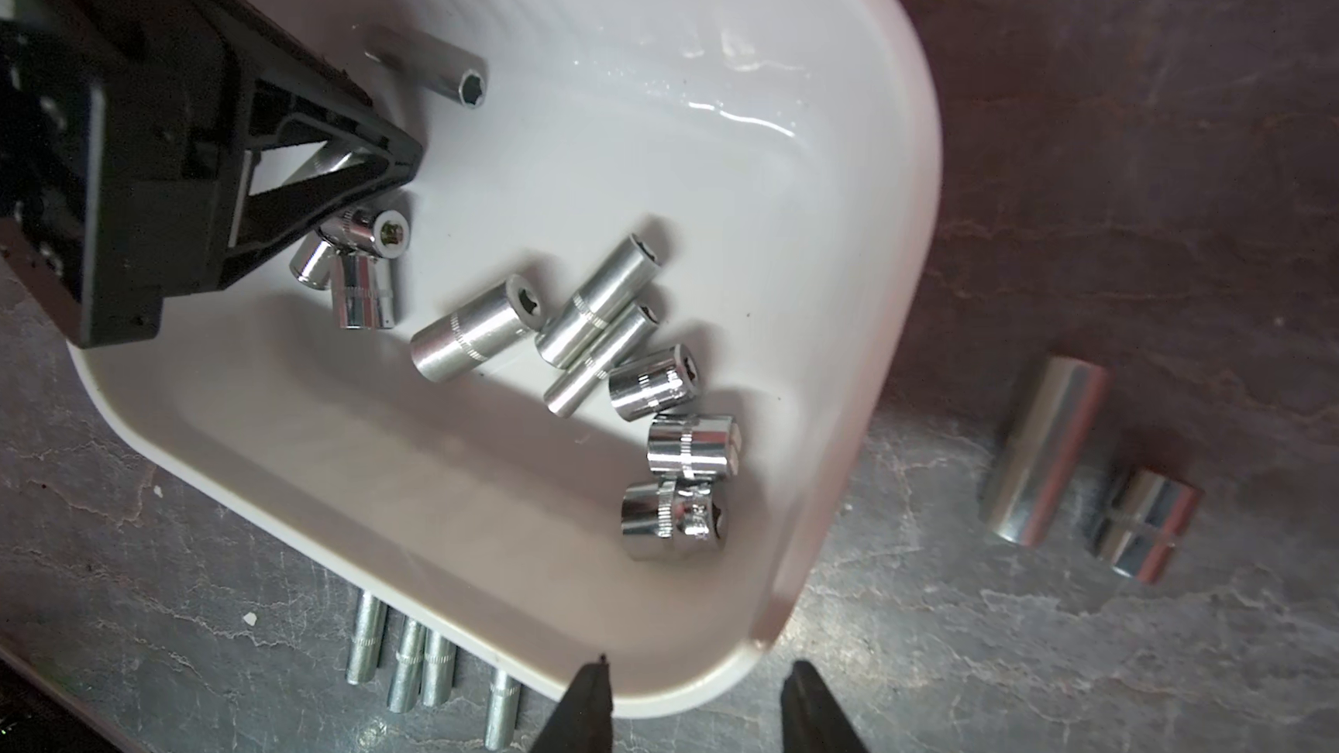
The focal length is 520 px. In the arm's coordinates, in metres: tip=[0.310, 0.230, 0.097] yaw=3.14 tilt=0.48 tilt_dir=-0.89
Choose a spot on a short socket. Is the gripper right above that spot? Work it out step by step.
Short socket: pixel (499, 316)
Spot straight below the gripper: (724, 634)
Error right in the picture ~ -0.091 m
Error up in the picture ~ 0.069 m
Picture right, in the arm's axes = (cos(yaw), sin(yaw)) = (cos(3.14), sin(3.14)) = (-1.000, 0.002)
Picture up, in the arm's axes = (-sin(yaw), cos(yaw)) = (-0.002, -1.000)
Move = error right * picture right + error up * picture up = -0.091 * (-1.000, 0.002) + 0.069 * (-0.002, -1.000) = (0.091, -0.069) m
New position = tip + move = (0.310, 0.230) + (0.091, -0.069) = (0.401, 0.161) m
Distance to move = sqrt(0.091**2 + (-0.069)**2) = 0.114 m
Lined up (within 0.02 m)? 0.114 >= 0.02, so no
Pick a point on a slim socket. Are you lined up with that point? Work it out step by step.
Slim socket: pixel (633, 325)
Spot straight below the gripper: (724, 634)
Error right in the picture ~ -0.044 m
Error up in the picture ~ 0.066 m
Picture right, in the arm's axes = (cos(yaw), sin(yaw)) = (cos(3.14), sin(3.14)) = (-1.000, 0.002)
Picture up, in the arm's axes = (-sin(yaw), cos(yaw)) = (-0.002, -1.000)
Move = error right * picture right + error up * picture up = -0.044 * (-1.000, 0.002) + 0.066 * (-0.002, -1.000) = (0.044, -0.066) m
New position = tip + move = (0.310, 0.230) + (0.044, -0.066) = (0.354, 0.164) m
Distance to move = sqrt(0.044**2 + (-0.066)**2) = 0.079 m
Lined up (within 0.02 m)? 0.079 >= 0.02, so no
